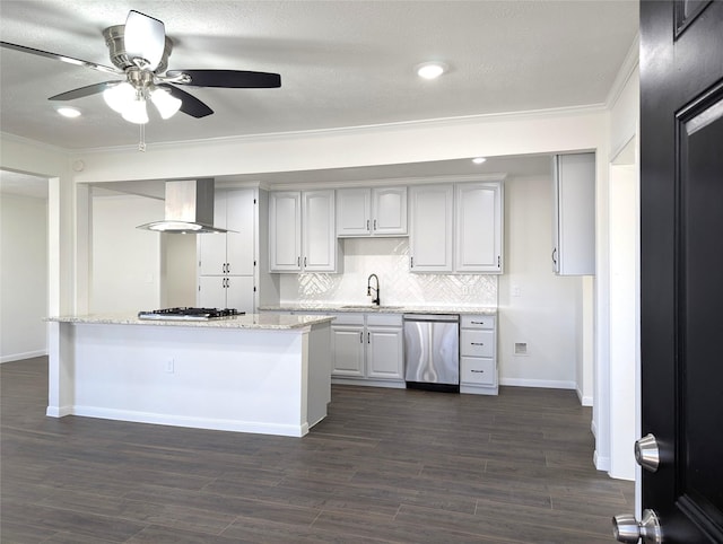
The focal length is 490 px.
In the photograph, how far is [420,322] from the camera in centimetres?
541

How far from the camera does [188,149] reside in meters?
4.53

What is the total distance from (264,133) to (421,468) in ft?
9.65

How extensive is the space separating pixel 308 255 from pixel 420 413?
7.99 ft

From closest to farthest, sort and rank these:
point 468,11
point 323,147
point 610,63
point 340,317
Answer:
1. point 468,11
2. point 610,63
3. point 323,147
4. point 340,317

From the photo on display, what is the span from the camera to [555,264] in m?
3.81

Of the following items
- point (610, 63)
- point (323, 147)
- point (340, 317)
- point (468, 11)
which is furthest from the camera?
point (340, 317)

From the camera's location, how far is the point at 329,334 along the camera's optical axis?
452cm

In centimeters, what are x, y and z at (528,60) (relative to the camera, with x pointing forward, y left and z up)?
(278, -94, 120)

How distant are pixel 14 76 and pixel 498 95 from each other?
3.07 m

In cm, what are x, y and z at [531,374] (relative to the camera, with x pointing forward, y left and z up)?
(562, -194, -117)

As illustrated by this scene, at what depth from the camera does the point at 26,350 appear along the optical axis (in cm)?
732

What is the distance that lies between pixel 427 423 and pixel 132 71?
11.1ft

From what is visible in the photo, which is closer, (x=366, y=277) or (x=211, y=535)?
(x=211, y=535)

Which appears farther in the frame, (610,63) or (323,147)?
(323,147)

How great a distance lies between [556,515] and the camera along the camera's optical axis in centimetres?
263

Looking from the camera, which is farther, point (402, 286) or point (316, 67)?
point (402, 286)

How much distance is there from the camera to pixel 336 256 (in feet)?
19.6

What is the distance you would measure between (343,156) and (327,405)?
2.27 m

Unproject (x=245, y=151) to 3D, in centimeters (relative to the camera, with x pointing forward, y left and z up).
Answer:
(436, 103, 107)

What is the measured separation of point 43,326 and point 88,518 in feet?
20.0

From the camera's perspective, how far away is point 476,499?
281 cm

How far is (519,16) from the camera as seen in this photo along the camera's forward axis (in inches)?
90.9
